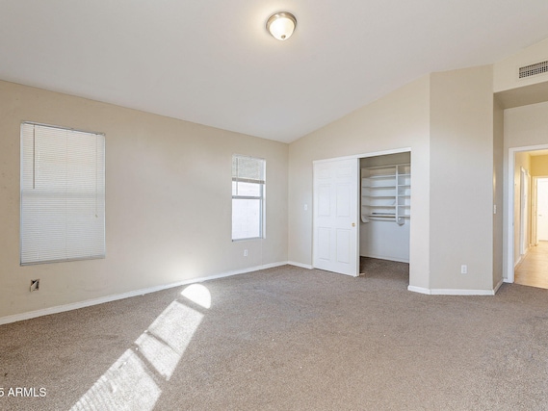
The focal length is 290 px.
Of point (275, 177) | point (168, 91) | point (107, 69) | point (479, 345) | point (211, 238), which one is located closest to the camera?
point (479, 345)

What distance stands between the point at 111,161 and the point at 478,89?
498 cm

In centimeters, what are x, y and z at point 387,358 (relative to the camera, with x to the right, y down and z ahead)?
(93, 125, 230)

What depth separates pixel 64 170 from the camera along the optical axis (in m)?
3.48

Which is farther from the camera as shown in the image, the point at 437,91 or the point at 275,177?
the point at 275,177

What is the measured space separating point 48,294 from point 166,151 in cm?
224

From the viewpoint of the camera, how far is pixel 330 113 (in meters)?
4.84

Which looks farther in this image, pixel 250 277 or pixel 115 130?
pixel 250 277

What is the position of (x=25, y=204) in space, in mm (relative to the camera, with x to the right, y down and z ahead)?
(-2712, -9, 3239)

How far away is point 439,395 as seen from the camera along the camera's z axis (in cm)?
184

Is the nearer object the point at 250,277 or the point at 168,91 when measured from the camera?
the point at 168,91

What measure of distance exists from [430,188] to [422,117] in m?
1.02

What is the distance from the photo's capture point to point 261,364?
7.37 feet

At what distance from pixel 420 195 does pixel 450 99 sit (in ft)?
4.55

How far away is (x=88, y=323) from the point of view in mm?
3055

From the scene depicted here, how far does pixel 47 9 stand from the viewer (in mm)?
2291

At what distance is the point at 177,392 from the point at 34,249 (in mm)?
2533

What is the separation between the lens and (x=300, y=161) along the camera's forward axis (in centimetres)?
578

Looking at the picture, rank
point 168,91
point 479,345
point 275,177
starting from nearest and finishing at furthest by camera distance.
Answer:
point 479,345, point 168,91, point 275,177

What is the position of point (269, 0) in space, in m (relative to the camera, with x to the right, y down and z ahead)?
(-0.04, -1.77, 2.47)

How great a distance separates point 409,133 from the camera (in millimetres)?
4169

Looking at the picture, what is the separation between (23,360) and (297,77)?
12.9 ft

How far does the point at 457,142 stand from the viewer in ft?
12.7
